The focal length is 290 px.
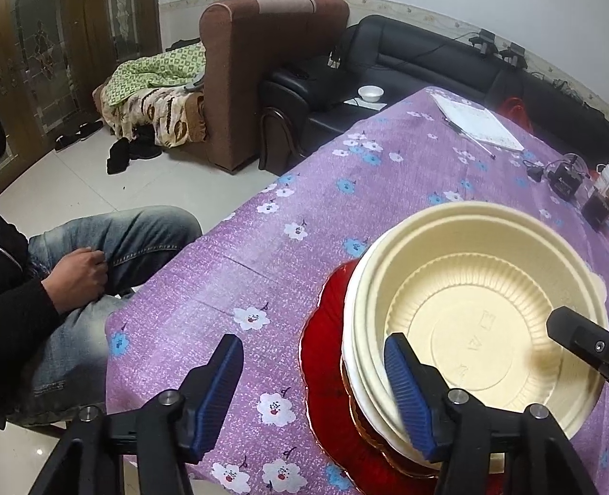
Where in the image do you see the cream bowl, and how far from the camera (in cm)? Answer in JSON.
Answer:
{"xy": [485, 327], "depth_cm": 14.7}

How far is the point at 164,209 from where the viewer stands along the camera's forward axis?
546 millimetres

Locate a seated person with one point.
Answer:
(18, 293)

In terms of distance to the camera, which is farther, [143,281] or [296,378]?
[143,281]

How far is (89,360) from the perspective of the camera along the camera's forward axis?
0.952 feet

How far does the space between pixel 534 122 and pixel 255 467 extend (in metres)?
1.690

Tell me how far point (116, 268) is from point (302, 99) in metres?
1.043

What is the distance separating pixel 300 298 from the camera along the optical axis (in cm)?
22.5

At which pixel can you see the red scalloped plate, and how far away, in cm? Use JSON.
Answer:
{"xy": [328, 379], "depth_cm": 15.4}

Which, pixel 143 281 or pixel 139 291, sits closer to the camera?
pixel 139 291

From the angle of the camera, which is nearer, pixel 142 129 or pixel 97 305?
pixel 97 305

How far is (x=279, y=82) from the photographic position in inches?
47.16

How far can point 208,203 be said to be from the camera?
1392 mm

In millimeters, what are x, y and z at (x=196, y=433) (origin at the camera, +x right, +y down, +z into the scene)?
(-28, 47, 61)

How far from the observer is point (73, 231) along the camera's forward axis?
1.415 ft

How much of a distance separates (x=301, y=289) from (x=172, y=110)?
1562 mm

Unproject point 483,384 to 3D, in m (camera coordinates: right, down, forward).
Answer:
(0.098, 0.074, 0.127)

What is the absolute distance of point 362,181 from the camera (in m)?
0.326

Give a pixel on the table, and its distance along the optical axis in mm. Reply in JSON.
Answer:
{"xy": [280, 236], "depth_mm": 261}

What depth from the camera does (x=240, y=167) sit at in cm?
158.2

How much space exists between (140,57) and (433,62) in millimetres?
2773
